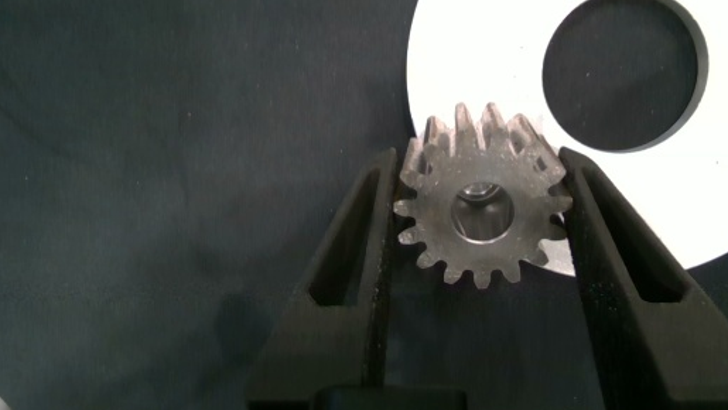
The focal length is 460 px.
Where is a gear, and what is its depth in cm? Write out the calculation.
Pixel: (481, 171)
Edges: (403, 181), (563, 210)
Size in the image = sqrt((563 - 403)^2 + (210 - 181)^2) = 163 px
Real size: about 3.7 cm
Distance = focal length * real size / size in the image = 460 * 3.7 / 163 = 10.4 cm
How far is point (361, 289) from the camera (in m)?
0.08
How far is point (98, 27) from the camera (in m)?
0.17
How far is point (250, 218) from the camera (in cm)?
17.5
